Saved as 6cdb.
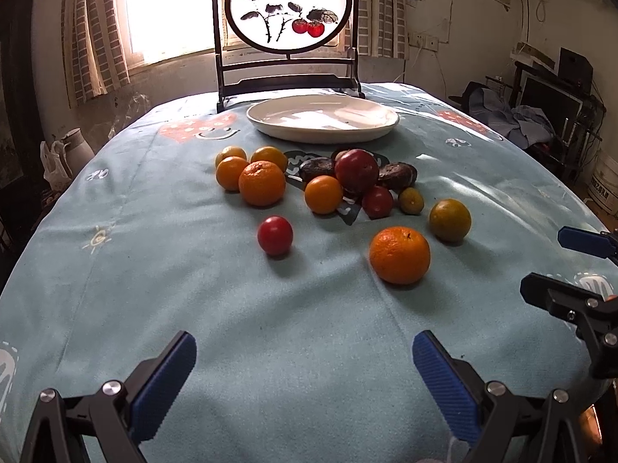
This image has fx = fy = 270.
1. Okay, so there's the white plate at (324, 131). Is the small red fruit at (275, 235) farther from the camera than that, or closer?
closer
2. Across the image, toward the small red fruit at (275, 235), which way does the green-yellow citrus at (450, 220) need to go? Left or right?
left
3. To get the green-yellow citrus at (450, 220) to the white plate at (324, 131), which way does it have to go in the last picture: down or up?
up
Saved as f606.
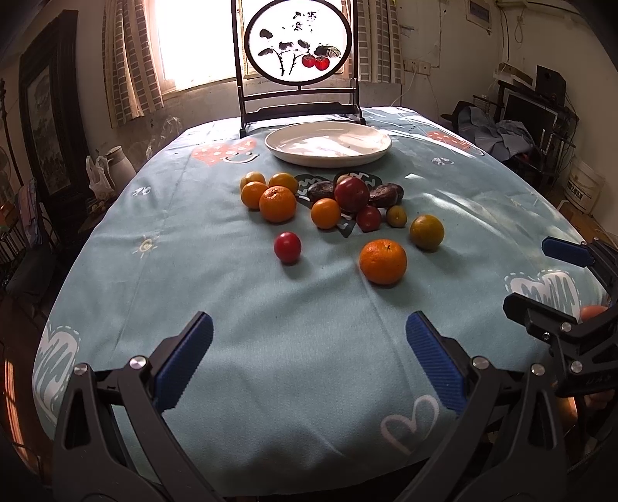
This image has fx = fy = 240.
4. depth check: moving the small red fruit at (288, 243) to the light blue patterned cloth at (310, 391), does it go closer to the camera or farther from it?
closer
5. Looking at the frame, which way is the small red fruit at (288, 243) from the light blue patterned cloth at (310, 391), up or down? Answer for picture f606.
up
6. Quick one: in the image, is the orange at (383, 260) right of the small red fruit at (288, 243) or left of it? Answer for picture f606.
right
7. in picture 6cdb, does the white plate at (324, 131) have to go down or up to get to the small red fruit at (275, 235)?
down
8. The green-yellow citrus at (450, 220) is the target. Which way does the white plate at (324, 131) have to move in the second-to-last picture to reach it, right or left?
right
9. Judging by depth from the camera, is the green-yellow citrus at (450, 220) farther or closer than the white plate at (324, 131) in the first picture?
closer
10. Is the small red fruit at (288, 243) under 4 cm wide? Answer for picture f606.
yes
